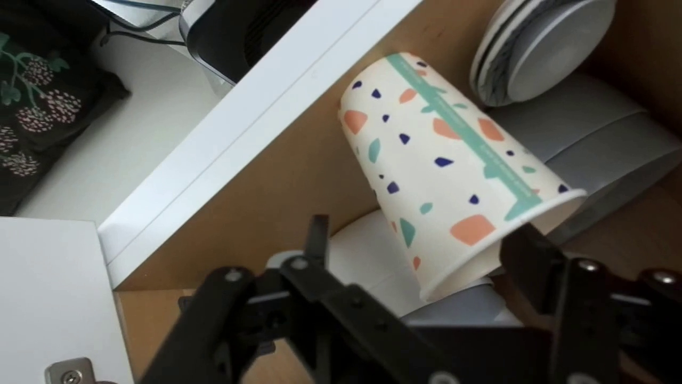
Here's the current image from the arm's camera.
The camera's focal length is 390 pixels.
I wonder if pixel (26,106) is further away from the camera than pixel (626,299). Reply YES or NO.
YES
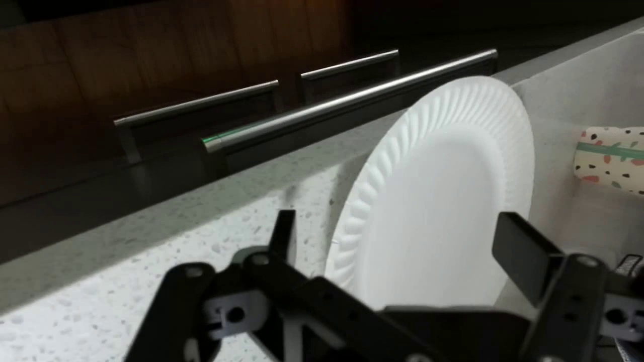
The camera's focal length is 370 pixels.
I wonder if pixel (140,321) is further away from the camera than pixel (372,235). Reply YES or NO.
NO
